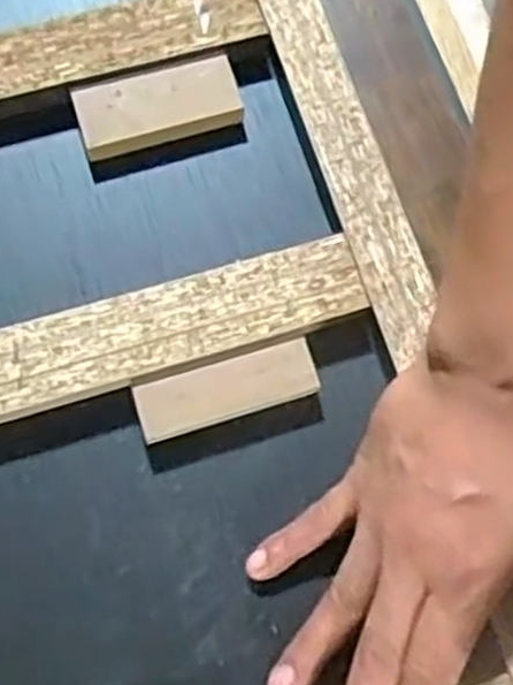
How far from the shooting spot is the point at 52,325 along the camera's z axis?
386 millimetres

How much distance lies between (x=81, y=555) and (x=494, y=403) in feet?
0.613

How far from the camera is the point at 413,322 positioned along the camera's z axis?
1.304ft

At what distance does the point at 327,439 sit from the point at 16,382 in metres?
0.140

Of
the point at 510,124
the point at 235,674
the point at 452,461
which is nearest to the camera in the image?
the point at 510,124

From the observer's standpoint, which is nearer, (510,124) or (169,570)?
(510,124)

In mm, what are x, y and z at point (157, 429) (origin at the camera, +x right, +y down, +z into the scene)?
(-44, 37, 391)

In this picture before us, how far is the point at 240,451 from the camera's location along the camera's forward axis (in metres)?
0.404

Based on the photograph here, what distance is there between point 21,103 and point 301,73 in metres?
0.140

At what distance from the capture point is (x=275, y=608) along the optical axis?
38.9cm

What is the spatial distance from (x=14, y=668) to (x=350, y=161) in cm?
26.5

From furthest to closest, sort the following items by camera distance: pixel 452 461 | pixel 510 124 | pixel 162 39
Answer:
pixel 162 39 → pixel 452 461 → pixel 510 124

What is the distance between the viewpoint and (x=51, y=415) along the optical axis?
40.0 cm

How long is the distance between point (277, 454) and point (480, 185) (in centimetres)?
15.2

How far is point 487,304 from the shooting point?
327 millimetres

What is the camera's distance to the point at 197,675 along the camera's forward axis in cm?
38.2

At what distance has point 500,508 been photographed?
0.342 meters

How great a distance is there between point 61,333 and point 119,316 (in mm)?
26

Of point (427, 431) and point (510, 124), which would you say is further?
point (427, 431)

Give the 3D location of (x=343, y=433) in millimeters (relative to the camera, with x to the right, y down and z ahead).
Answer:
(39, 40, 409)

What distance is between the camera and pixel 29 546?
0.393 metres

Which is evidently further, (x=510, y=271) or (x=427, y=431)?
(x=427, y=431)

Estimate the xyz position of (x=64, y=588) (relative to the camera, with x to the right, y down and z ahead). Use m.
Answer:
(-0.082, 0.104, 0.390)
